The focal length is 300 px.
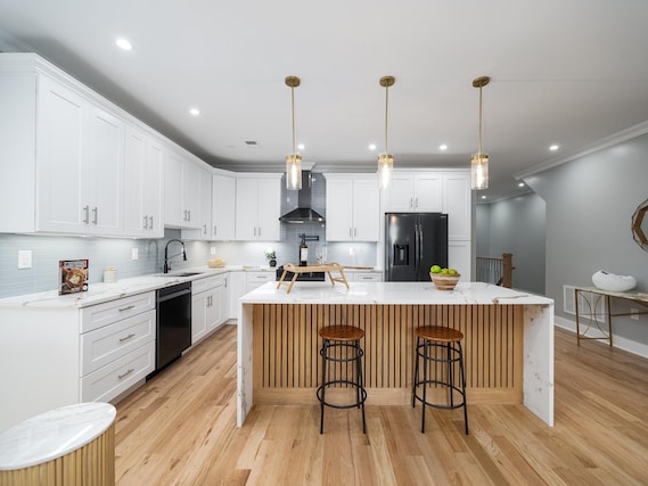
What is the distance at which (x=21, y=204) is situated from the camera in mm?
2066

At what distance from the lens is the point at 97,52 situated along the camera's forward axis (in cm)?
231

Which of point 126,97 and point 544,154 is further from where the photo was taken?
point 544,154

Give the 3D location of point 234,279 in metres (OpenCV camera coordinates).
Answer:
(-1.42, 0.58, 4.81)

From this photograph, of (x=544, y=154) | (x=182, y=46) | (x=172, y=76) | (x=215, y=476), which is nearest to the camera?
(x=215, y=476)

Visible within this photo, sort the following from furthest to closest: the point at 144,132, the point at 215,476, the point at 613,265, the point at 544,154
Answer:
the point at 544,154 > the point at 613,265 > the point at 144,132 > the point at 215,476

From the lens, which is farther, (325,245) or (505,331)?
(325,245)

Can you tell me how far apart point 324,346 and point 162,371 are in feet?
6.56

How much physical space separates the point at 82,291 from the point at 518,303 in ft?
10.9

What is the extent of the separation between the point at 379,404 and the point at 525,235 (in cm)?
728

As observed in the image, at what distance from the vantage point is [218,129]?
3749 millimetres

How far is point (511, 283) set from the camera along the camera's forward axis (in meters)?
7.18

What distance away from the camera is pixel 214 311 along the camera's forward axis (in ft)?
14.1

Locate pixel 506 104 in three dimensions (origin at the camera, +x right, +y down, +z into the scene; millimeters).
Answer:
(1837, -1397, 2881)

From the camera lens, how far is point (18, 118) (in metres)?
2.07

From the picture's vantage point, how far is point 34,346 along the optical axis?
2.05 meters

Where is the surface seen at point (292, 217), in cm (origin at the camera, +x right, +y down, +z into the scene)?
(-49, -40, 471)

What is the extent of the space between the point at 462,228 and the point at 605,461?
3481mm

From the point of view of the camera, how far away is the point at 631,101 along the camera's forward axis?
280 centimetres

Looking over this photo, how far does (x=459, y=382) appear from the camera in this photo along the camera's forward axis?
236 cm

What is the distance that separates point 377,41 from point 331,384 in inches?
102

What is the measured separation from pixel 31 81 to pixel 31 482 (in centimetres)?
232

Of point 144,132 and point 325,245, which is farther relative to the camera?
point 325,245
